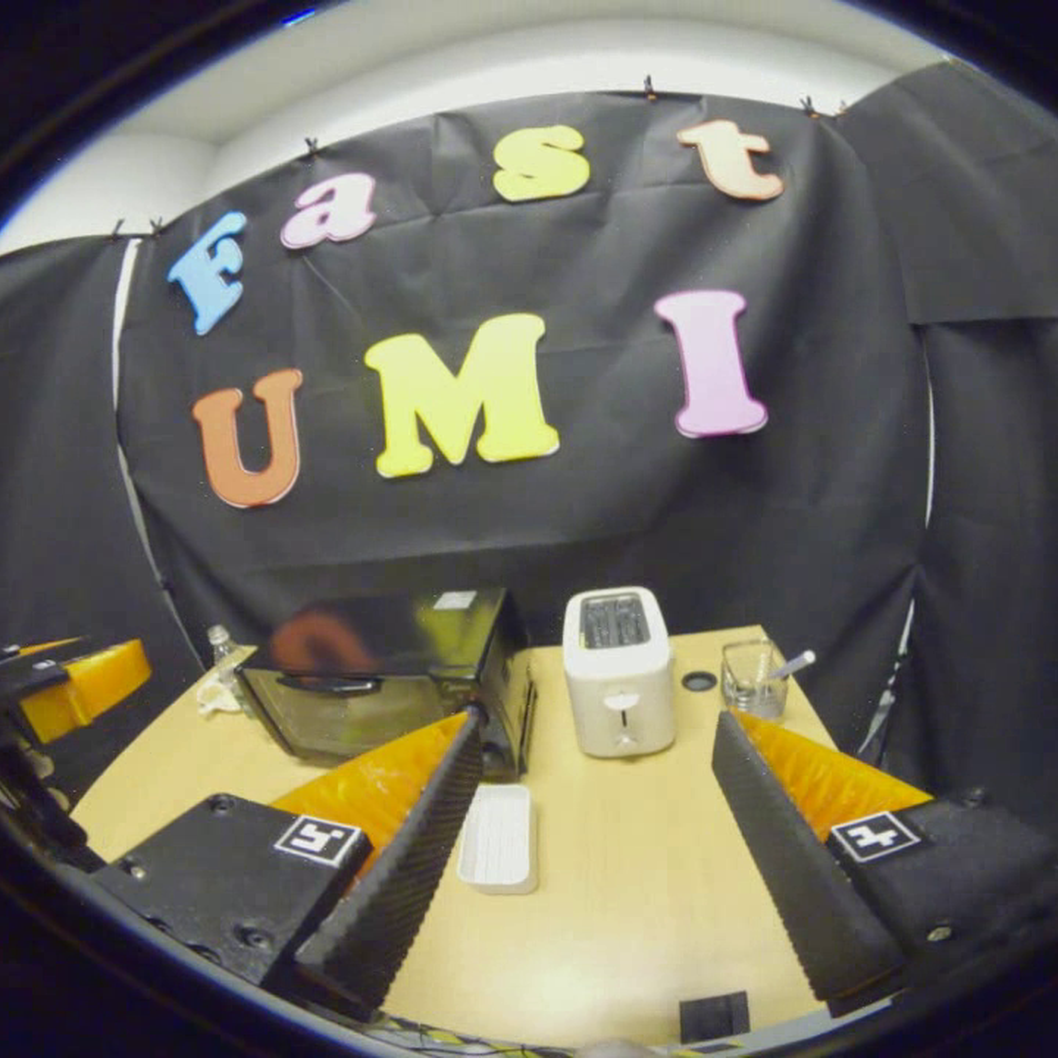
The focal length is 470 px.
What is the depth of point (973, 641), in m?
0.668
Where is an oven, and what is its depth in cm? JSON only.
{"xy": [382, 667], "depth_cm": 48.0}
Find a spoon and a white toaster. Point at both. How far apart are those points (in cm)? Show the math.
Spoon: at (803, 661), depth ≈ 49.3 cm
White toaster: at (620, 667), depth ≈ 51.4 cm
Offset in the image plane ≈ 21.6 cm
Depth offset = 51.4 − 49.3 = 2.1 cm
Straight-line distance = √(offset in the image plane² + depth offset²) = √(21.6² + 2.1²) = 21.7 cm
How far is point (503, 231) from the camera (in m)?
0.725
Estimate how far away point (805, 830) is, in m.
0.070
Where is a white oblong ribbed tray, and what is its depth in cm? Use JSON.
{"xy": [495, 839], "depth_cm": 41.1}
